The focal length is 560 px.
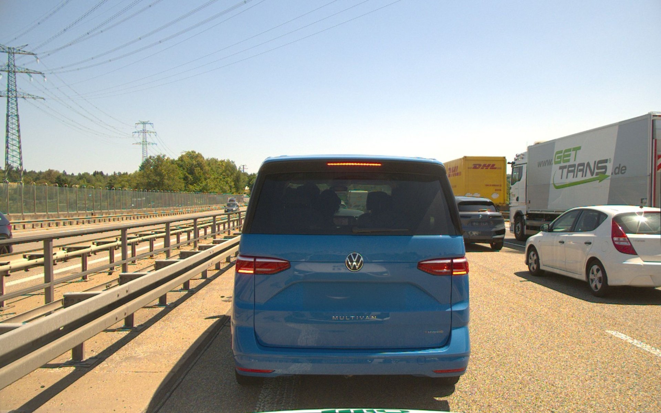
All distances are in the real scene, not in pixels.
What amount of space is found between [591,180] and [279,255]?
15196 mm

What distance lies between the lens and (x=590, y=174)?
16.8 meters

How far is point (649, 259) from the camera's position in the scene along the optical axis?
8.81 meters

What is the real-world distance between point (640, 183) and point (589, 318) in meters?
8.20

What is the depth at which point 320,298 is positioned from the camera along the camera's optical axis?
4.04 m

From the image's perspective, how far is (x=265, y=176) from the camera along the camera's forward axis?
163 inches

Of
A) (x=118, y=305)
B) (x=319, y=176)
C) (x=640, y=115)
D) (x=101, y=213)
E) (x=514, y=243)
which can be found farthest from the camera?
(x=101, y=213)

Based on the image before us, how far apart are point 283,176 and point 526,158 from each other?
1995 cm

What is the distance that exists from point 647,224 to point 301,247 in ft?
29.2

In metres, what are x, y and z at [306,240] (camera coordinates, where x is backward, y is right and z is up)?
(-4.00, -0.21, -0.26)

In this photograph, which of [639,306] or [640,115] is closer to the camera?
[639,306]

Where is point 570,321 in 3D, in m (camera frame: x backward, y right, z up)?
(-7.27, 3.07, -1.48)

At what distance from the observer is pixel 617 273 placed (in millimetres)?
8914

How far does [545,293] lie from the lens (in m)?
9.54

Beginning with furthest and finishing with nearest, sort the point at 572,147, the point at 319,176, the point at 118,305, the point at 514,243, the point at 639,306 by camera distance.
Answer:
1. the point at 514,243
2. the point at 572,147
3. the point at 639,306
4. the point at 118,305
5. the point at 319,176

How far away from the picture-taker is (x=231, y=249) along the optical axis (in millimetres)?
10992

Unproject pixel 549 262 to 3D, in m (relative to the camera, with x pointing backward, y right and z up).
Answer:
(-11.31, 4.34, -1.14)

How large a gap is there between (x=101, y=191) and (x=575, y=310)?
59.6m

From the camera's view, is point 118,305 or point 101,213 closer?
point 118,305

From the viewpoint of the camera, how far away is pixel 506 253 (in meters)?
16.8

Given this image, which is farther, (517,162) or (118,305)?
(517,162)

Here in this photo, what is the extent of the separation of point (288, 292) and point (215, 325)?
2827mm

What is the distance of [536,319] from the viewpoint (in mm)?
7379
